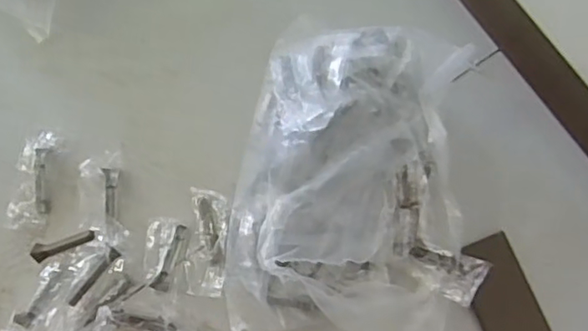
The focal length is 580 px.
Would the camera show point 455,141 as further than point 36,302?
Yes

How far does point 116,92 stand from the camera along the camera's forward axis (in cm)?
56.8

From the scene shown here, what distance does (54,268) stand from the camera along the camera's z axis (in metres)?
0.518

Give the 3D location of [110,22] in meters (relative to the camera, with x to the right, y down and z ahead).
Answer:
(-0.184, -0.144, 0.584)

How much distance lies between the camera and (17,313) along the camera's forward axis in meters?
0.506

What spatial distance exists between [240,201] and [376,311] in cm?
15.0

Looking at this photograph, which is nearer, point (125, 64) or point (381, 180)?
point (381, 180)

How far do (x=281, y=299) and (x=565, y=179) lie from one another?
282mm

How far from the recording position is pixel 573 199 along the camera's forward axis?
0.533 meters

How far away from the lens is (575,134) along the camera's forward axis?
55.0 cm

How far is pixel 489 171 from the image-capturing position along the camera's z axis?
550 mm

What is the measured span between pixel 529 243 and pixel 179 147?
1.117ft

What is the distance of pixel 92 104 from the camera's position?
1.844 feet

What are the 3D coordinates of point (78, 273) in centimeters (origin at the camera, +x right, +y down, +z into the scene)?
(-19.0, 9.5, 51.3)

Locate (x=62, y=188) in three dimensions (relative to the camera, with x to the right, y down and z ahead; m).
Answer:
(-0.215, 0.021, 0.539)

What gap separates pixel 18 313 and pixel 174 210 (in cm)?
16.0

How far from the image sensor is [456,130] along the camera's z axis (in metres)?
0.564

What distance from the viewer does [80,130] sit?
21.88 inches

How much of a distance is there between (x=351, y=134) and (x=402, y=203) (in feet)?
0.248

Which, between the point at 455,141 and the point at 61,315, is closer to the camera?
the point at 61,315

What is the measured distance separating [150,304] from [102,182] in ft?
0.393
